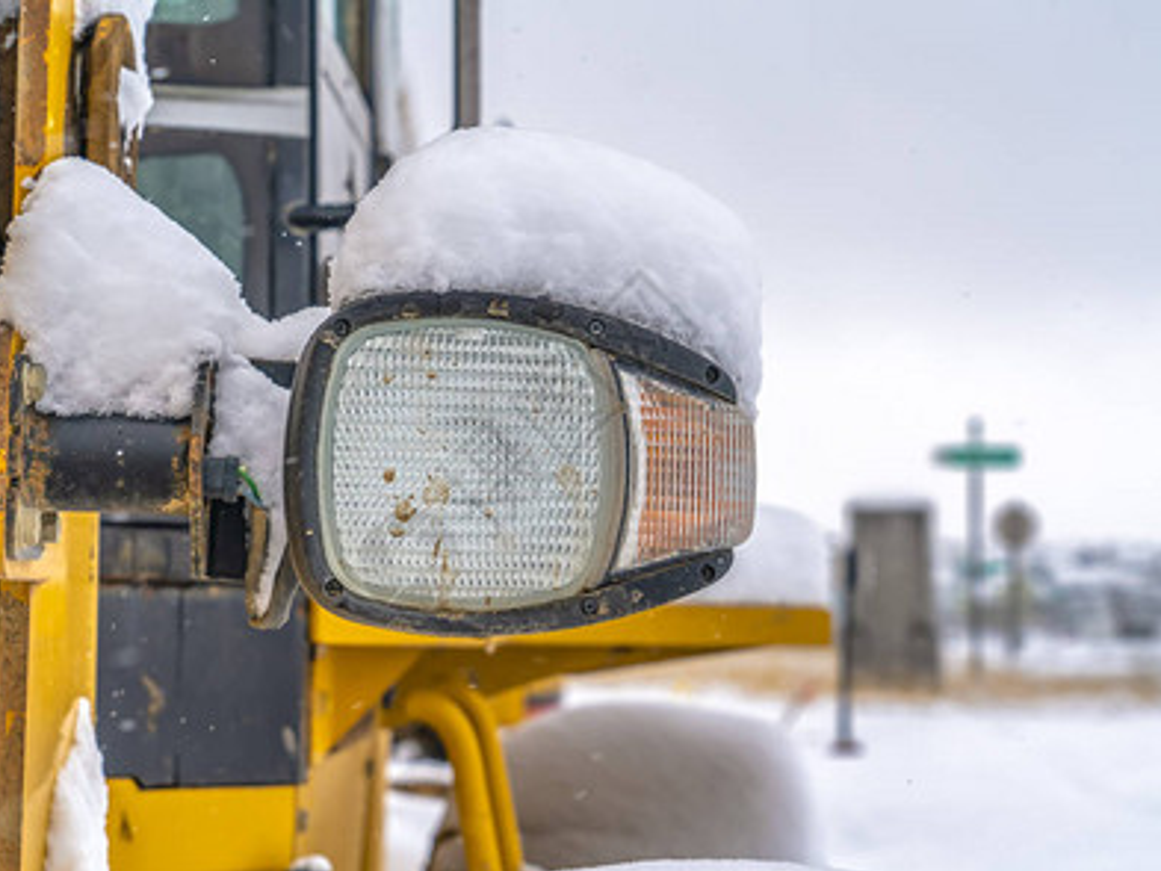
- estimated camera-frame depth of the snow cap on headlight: 1.3 meters
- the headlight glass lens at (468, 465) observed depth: 1.2 meters
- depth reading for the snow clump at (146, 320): 1.4 meters
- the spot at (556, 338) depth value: 1.3 meters
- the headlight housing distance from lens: 1.3 meters
